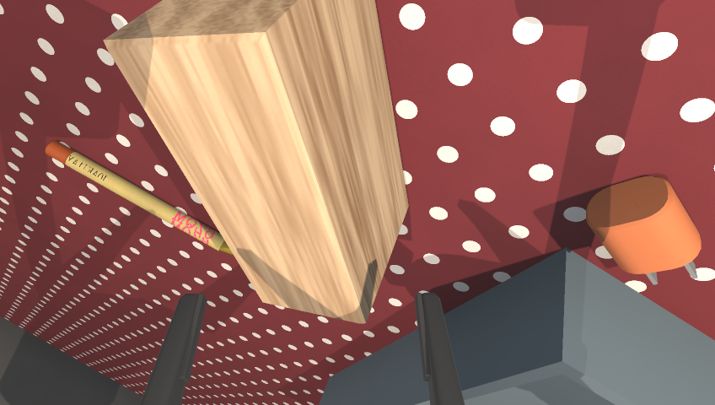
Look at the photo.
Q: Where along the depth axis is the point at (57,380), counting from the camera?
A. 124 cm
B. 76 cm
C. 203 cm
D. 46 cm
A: B
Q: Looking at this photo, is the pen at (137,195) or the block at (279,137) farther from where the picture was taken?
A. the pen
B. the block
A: A
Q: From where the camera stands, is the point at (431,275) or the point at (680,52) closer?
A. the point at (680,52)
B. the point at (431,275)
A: A
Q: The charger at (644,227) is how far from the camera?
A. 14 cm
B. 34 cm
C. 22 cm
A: A
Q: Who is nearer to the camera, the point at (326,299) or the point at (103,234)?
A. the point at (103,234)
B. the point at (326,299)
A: B
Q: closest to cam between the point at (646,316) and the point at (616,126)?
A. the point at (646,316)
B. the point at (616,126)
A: B
